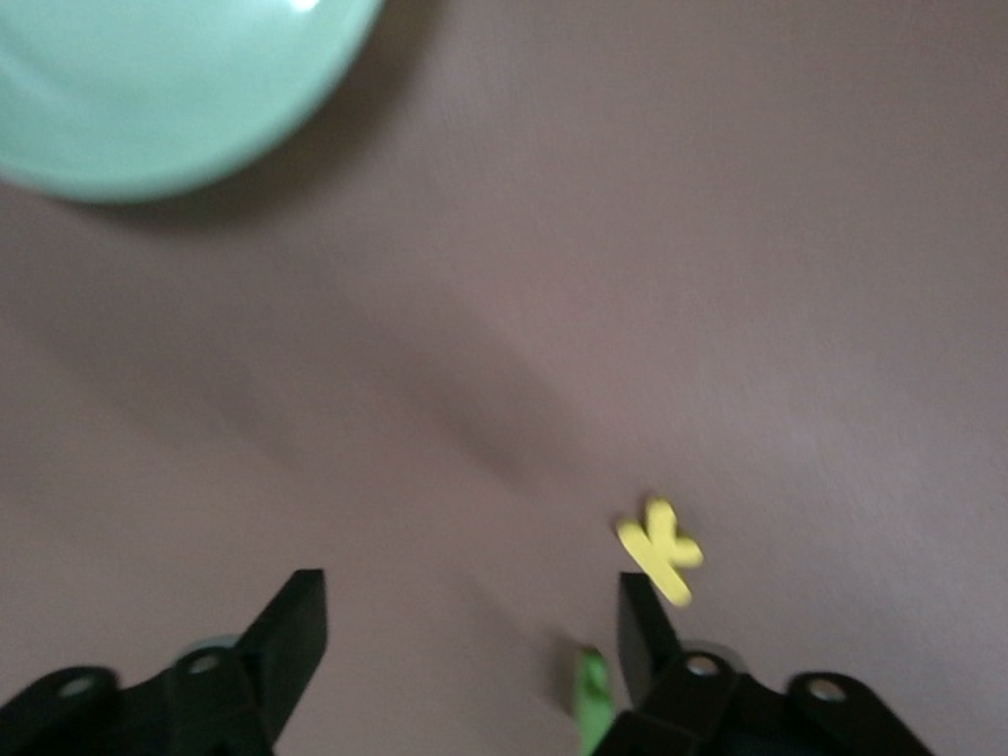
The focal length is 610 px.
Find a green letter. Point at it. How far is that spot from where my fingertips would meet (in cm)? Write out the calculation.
Where the fingertips would meet: at (470, 615), depth ≈ 16.4 cm
Green letter: at (591, 700), depth ≈ 21.9 cm
Ahead = object depth − fingertip depth = 21.9 − 16.4 = 5.5 cm
Right of the fingertips ≈ 4.0 cm
Down from the fingertips ≈ 5.2 cm
Distance = √(ahead² + right² + down²) = √(5.5² + 4.0² + 5.2²) = 8.6 cm
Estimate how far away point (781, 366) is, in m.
0.207
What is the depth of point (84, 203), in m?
0.218
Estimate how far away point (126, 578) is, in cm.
24.1
